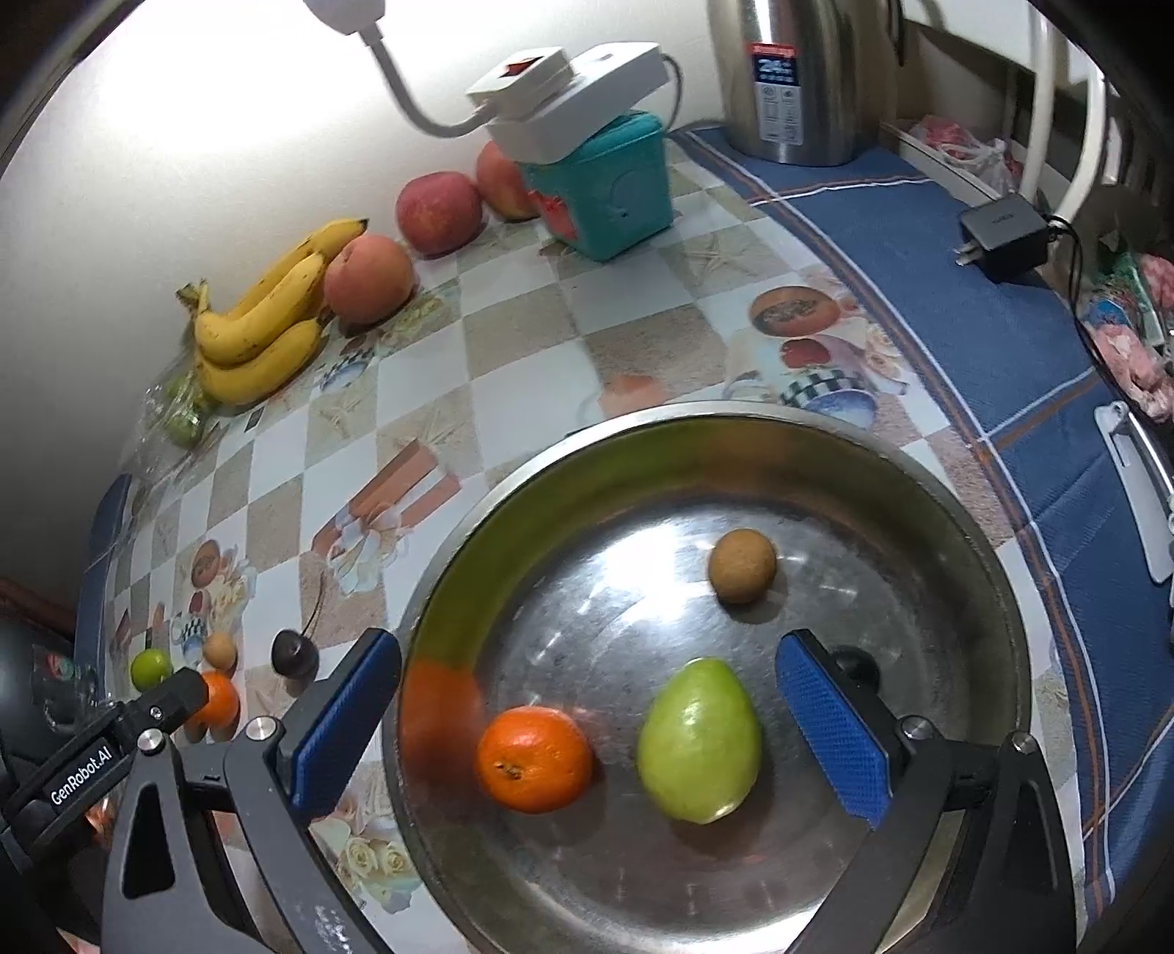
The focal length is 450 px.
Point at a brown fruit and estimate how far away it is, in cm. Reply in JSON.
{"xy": [742, 566], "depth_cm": 14.6}
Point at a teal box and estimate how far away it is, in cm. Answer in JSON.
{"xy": [617, 191], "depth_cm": 21.8}
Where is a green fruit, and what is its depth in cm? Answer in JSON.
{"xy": [698, 740], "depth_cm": 11.5}
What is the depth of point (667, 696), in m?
0.130
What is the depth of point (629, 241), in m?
0.253
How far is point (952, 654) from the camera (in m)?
0.119
